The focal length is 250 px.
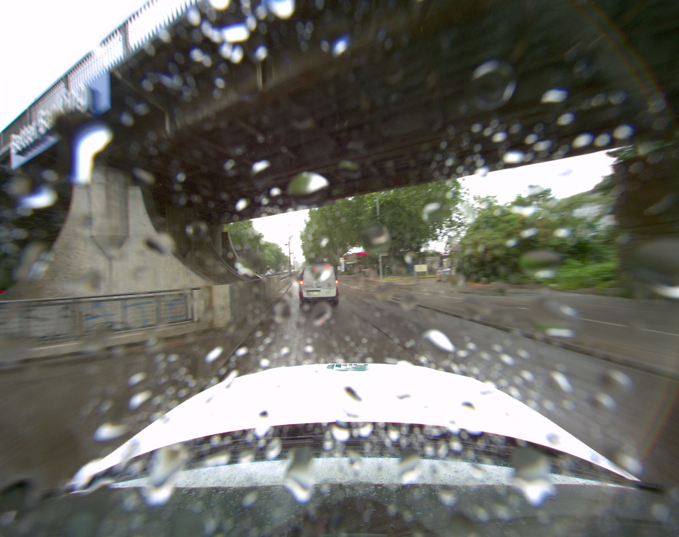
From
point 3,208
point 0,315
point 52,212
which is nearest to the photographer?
point 0,315

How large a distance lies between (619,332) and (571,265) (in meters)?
10.6

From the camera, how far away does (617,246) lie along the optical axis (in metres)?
8.97

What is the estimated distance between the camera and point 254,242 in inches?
2912

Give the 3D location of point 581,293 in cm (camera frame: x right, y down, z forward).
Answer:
(934, 102, 999)

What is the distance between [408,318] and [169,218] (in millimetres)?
11696

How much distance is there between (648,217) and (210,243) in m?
17.4

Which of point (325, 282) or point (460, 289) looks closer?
point (325, 282)

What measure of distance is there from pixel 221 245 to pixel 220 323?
41.7 ft

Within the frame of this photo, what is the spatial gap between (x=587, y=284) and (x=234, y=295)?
13729mm

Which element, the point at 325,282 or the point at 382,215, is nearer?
the point at 325,282

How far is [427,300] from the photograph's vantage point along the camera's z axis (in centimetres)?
1167

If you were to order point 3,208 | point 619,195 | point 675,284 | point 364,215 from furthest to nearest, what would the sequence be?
point 364,215 → point 3,208 → point 619,195 → point 675,284

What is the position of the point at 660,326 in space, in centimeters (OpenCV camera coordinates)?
(653, 121, 524)

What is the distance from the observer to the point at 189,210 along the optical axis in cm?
1237

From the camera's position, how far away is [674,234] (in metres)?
7.59

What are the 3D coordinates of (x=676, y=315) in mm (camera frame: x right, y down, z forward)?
(7848, 1125, 5999)

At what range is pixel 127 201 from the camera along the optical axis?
314 inches

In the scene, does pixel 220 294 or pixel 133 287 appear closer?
pixel 220 294

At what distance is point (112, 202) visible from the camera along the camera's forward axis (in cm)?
767

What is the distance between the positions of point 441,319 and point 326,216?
115 ft

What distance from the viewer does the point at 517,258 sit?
15.8 meters

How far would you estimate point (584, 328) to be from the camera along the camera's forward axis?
552 centimetres
